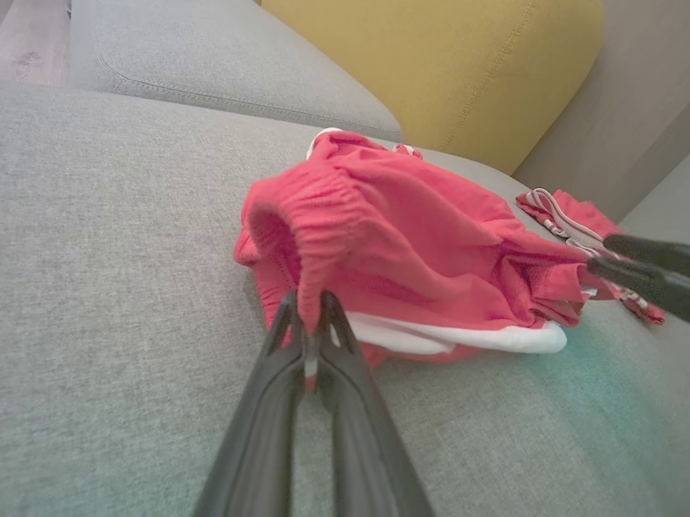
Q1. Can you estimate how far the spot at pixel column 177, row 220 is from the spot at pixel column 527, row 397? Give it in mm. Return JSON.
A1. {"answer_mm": 209}

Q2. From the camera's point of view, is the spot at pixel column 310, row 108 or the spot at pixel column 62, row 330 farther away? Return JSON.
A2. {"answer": "spot at pixel column 310, row 108"}

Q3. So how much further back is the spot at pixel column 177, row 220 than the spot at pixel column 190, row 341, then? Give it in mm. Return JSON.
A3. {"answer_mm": 44}

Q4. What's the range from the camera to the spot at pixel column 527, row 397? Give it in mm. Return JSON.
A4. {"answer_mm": 195}

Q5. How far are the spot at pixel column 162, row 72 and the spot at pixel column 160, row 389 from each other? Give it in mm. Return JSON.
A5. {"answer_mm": 467}

